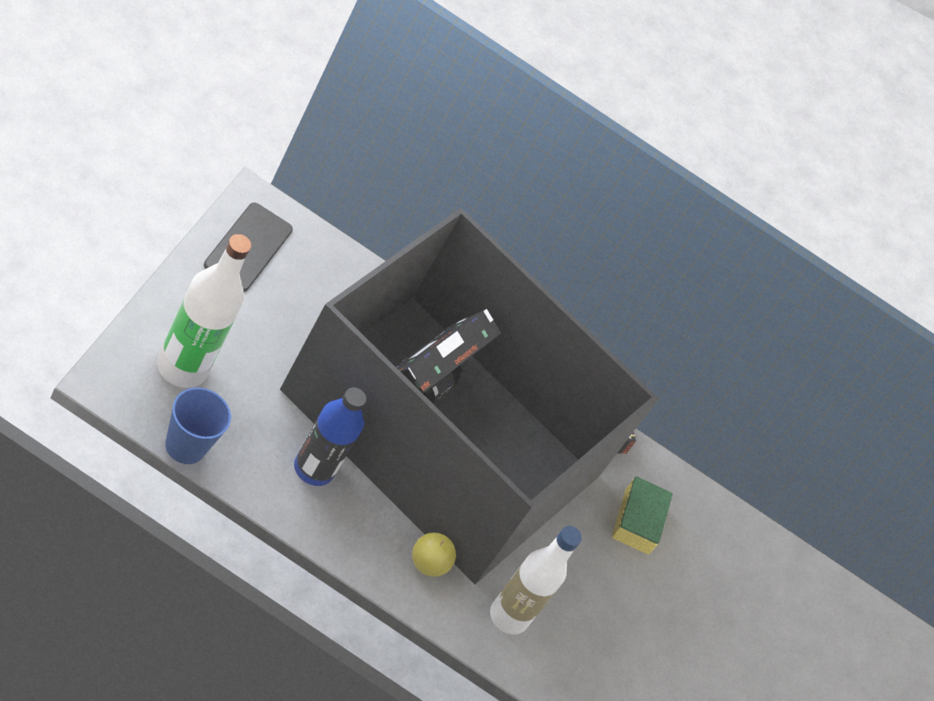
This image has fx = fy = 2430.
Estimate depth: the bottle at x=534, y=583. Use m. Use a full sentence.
The range from the camera to the bottle at x=534, y=583 is 3.30 meters.
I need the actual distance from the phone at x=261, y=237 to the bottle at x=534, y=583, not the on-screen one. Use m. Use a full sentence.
The vector from the phone at x=261, y=237 to the bottle at x=534, y=583 has a length of 0.71 meters.
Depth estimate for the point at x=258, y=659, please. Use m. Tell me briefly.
The point at x=258, y=659 is at a depth of 3.18 meters.
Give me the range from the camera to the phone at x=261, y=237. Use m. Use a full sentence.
The camera is separated from the phone at x=261, y=237 by 3.64 meters.
